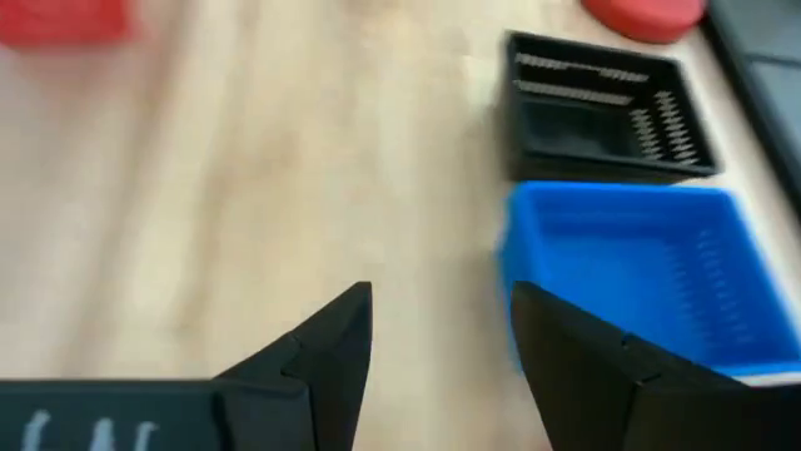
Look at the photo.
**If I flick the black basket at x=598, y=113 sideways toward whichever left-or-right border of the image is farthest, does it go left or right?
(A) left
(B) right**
A

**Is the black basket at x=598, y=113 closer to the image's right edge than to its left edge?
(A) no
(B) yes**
B

